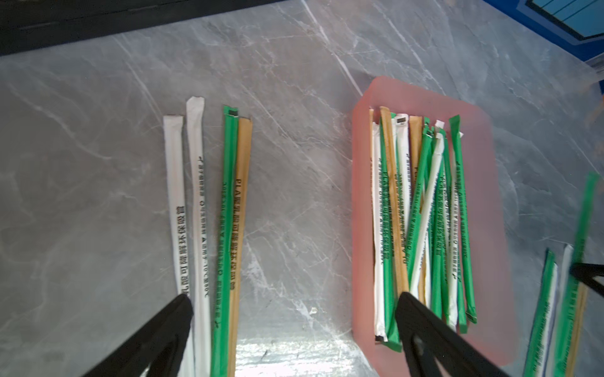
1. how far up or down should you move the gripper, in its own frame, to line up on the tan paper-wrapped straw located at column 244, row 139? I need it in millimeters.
Up 33 millimeters.
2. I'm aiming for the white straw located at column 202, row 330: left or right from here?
Left.
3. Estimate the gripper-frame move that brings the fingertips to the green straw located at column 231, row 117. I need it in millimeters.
Left 63 millimeters, up 51 millimeters and forward 149 millimeters.
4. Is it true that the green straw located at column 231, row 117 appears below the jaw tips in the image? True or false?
False.
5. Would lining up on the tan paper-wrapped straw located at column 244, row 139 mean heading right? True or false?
False.
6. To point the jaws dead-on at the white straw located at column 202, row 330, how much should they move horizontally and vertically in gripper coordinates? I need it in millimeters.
Left 76 millimeters and down 87 millimeters.
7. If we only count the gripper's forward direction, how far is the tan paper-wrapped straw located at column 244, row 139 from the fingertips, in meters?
0.138 meters.
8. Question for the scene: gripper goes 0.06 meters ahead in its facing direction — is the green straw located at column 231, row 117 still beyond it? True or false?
True.
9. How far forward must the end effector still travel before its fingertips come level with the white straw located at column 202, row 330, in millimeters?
41 millimeters.
